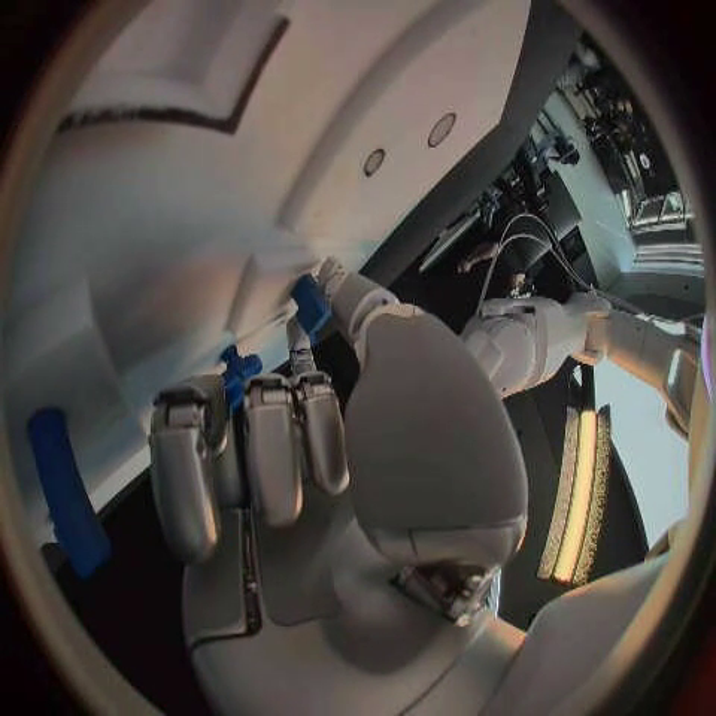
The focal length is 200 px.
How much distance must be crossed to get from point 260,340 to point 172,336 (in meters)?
0.10

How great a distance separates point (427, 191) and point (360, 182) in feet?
0.39

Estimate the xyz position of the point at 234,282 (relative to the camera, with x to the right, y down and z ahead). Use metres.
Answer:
(-0.058, -0.030, 0.086)

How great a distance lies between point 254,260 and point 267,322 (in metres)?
0.08

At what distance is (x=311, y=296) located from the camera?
4.56 inches

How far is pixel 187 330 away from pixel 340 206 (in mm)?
92

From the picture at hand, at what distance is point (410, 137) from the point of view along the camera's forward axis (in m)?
0.07

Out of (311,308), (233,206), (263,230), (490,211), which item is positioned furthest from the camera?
(490,211)

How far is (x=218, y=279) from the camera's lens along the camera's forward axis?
0.244 feet

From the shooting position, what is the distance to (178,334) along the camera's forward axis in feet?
0.24

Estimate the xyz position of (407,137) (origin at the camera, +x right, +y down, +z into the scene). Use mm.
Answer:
(27, -87, 74)

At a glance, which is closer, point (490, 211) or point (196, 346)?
point (196, 346)

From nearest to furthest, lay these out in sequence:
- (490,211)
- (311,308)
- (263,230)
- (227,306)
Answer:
(263,230)
(227,306)
(311,308)
(490,211)

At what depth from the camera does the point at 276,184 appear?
0.06m

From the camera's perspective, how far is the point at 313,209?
0.260 ft

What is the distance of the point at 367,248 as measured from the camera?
18.0 centimetres

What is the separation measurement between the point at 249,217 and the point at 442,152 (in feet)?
0.45

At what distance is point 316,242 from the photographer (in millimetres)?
110

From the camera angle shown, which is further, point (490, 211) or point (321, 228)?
point (490, 211)

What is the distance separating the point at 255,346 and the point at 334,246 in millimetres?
106

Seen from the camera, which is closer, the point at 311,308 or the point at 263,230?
the point at 263,230

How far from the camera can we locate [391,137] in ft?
0.22

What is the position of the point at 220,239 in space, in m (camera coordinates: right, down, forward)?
(-0.049, -0.036, 0.060)
